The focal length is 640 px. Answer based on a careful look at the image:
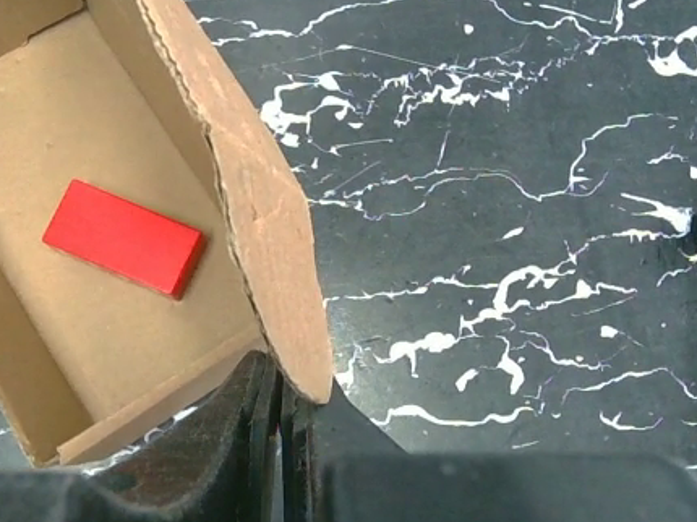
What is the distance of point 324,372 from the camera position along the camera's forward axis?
0.397 ft

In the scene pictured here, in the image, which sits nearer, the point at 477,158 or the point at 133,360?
the point at 133,360

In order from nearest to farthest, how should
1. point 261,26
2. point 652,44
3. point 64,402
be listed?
point 64,402 < point 261,26 < point 652,44

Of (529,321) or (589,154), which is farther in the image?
(589,154)

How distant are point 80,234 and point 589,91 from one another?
240mm

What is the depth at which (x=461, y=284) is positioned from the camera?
28.0 centimetres

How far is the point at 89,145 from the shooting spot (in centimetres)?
26.9

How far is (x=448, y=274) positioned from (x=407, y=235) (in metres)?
0.024

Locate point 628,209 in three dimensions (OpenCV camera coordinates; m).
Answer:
(0.128, -0.023, 0.299)

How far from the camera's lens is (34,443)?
0.661ft

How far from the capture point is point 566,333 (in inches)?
11.04

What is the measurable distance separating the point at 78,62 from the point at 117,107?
0.029 m

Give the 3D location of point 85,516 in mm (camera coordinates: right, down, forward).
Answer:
(-16, 16, 37)

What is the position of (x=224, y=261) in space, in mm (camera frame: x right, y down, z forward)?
(-52, 0, 263)

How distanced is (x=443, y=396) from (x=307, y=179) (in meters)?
0.111

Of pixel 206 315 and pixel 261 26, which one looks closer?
pixel 206 315

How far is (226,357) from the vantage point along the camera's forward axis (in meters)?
0.227

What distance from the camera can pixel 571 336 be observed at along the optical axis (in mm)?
280

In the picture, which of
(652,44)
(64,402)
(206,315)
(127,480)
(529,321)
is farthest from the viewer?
(652,44)

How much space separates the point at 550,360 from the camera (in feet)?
0.907

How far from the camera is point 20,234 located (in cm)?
25.6

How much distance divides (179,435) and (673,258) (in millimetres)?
269

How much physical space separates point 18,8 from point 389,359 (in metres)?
0.214
